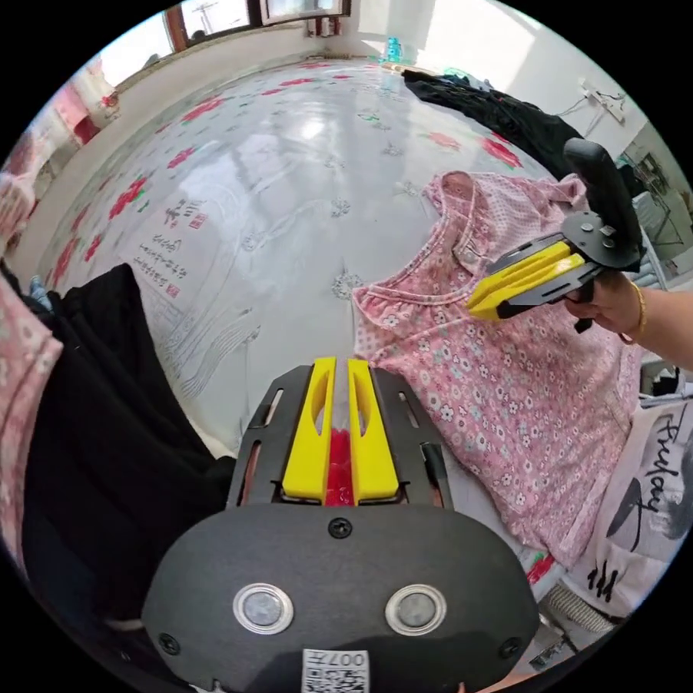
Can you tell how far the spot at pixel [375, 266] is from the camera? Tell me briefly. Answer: Somewhere near 22.3 cm.
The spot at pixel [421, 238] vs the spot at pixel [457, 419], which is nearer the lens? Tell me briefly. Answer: Should be the spot at pixel [457, 419].
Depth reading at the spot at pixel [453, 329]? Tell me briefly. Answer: I'd estimate 18.8 cm.
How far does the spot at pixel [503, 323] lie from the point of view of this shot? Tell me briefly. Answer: 19.4 cm, roughly.
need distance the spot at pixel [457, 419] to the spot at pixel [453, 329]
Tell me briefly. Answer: Somewhere around 8.3 cm.
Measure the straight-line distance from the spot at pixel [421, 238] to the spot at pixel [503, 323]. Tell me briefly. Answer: Approximately 13.5 cm.
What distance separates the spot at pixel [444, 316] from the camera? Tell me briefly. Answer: 19.1 cm, roughly.
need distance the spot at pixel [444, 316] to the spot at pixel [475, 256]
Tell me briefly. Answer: That's roughly 9.7 cm.
